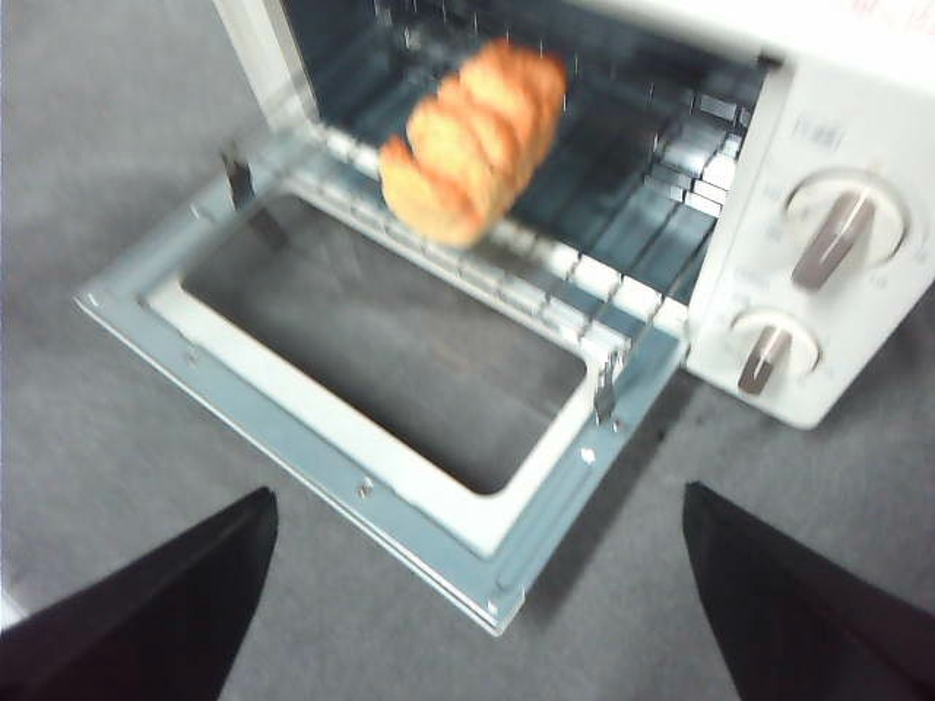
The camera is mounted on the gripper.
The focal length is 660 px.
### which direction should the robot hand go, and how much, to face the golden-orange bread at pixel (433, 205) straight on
2.1cm to the left / 2.5cm up

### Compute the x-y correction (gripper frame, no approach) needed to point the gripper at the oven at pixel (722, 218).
9.2cm to the right / 2.7cm up

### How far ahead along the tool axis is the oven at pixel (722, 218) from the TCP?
~14.8cm

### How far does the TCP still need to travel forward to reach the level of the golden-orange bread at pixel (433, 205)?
~19.9cm

